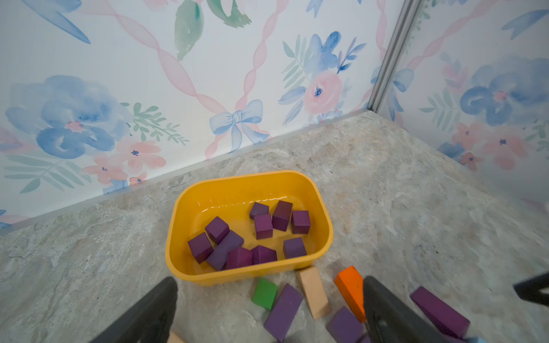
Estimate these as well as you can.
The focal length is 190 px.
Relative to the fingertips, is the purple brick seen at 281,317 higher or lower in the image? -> lower
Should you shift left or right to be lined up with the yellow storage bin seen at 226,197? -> left
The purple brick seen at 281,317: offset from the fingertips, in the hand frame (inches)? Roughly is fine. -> right by 1 inch, down by 7 inches and forward by 3 inches
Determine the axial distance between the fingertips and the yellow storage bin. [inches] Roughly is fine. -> roughly 10 inches
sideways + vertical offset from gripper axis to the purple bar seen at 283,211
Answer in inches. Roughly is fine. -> right by 1 inch and down by 5 inches
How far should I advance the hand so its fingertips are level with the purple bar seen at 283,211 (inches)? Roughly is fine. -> roughly 9 inches
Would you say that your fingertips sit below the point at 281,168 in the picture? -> yes
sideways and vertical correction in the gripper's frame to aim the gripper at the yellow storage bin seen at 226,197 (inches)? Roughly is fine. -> left by 3 inches and down by 5 inches
